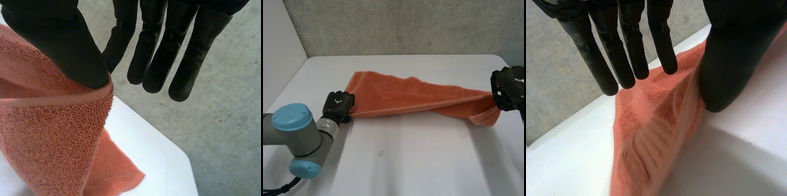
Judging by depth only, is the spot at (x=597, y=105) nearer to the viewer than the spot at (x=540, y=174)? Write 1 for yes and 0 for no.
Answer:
0
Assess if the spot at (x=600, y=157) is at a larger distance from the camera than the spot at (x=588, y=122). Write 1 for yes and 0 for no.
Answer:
0
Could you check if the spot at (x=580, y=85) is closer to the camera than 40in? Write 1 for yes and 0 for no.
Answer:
1
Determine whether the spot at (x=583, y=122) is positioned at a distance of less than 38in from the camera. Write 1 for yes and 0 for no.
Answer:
1
